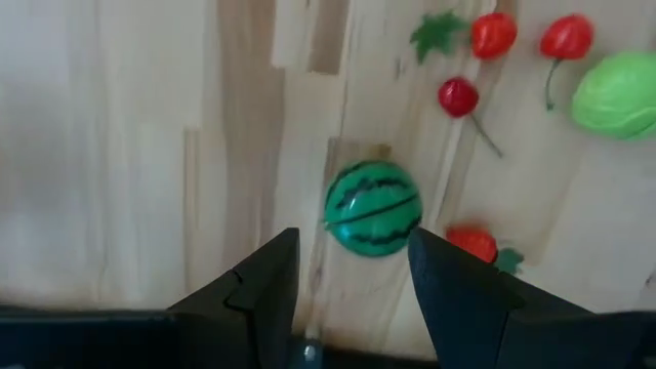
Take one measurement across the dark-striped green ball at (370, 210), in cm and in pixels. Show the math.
Physical size ≈ 6.0 cm
Edge pixels: (347, 249), (397, 165)
Size in pixels = √((397 - 347)² + (249 - 165)²) = 98 px
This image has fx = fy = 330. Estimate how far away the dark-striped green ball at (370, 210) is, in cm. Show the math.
Depth = focal length · physical size / size in pixels = 330 · 6.0 / 98 = 20.2 cm
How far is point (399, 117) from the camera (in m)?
0.224
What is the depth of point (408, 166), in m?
0.233
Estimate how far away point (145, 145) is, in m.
0.238
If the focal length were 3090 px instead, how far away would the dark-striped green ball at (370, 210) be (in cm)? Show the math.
Depth = focal length · physical size / size in pixels = 3090 · 6.0 / 98 = 189.2 cm
